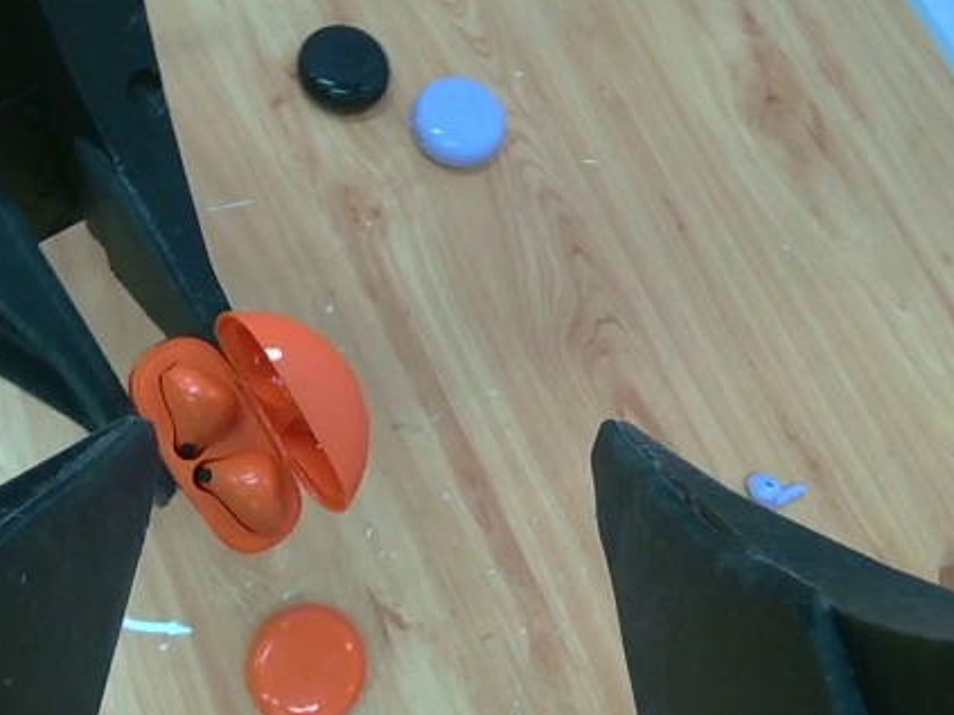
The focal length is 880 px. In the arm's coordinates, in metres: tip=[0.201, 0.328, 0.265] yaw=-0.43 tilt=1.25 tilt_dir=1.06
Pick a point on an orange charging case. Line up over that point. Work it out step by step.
Orange charging case: at (260, 418)
Where the gripper would land: (343, 478)
Gap right in the image ≈ -0.017 m
Gap up in the image ≈ 0.014 m
Image right, in the arm's axes = (cos(yaw), sin(yaw)) = (cos(-0.43), sin(-0.43)) = (0.909, -0.417)
Image up, in the arm's axes = (-sin(yaw), cos(yaw)) = (0.417, 0.909)
Move = gap right · image right + gap up · image up = -0.017 · (0.909, -0.417) + 0.014 · (0.417, 0.909) = (-0.010, 0.020) m
Target = tip + move = (0.201, 0.328) + (-0.010, 0.020) = (0.191, 0.348) m
Length of the move = √((-0.010)² + 0.020²) = 0.022 m
Already lined up (within 0.02 m)? 0.022 ≥ 0.02, so no
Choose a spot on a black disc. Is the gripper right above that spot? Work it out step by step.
Black disc: at (343, 73)
Where the gripper would land: (343, 478)
Gap right in the image ≈ 0.028 m
Gap up in the image ≈ 0.249 m
Image right, in the arm's axes = (cos(yaw), sin(yaw)) = (cos(-0.43), sin(-0.43)) = (0.909, -0.417)
Image up, in the arm's axes = (-sin(yaw), cos(yaw)) = (0.417, 0.909)
Move = gap right · image right + gap up · image up = 0.028 · (0.909, -0.417) + 0.249 · (0.417, 0.909) = (0.129, 0.215) m
Target = tip + move = (0.201, 0.328) + (0.129, 0.215) = (0.330, 0.543) m
Length of the move = √(0.129² + 0.215²) = 0.251 m
Lined up (within 0.02 m)? 0.251 ≥ 0.02, so no
